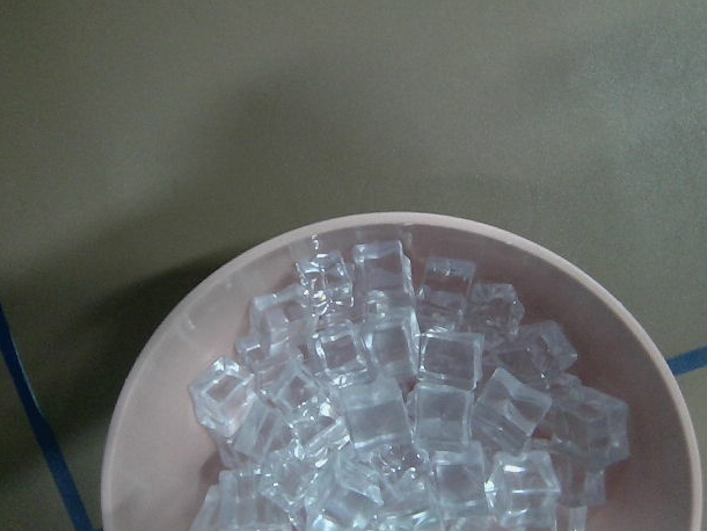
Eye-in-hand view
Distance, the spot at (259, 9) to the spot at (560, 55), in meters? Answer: Straight line: 0.145 meters.
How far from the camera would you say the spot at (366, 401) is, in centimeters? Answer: Approximately 21.9 centimeters.
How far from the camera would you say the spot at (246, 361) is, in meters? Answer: Around 0.233 meters.
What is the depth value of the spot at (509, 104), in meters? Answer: 0.259 meters from the camera.
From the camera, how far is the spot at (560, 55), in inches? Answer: Approximately 10.1 inches.
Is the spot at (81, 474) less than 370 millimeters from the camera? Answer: Yes
